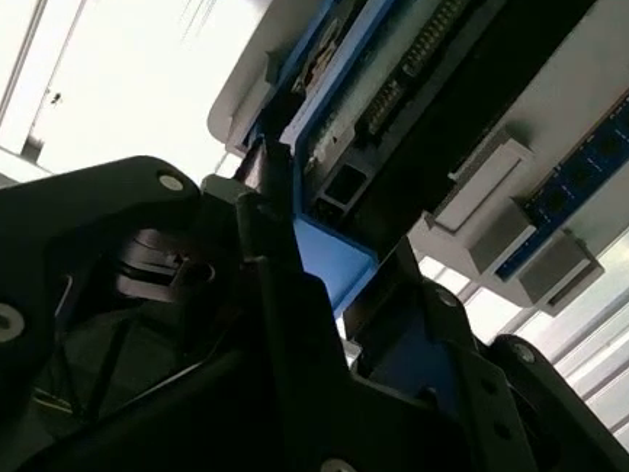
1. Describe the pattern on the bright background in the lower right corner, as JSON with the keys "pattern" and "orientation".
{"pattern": "parallel stripes", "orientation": "diagonal"}
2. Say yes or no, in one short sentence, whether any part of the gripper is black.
Yes, the gripper has black parts.
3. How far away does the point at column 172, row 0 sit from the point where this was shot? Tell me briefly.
Looks like 9.6 inches.
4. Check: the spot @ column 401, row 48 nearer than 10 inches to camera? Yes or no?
yes
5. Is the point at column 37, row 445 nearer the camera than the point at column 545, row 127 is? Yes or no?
yes
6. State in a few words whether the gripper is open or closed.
Partly open
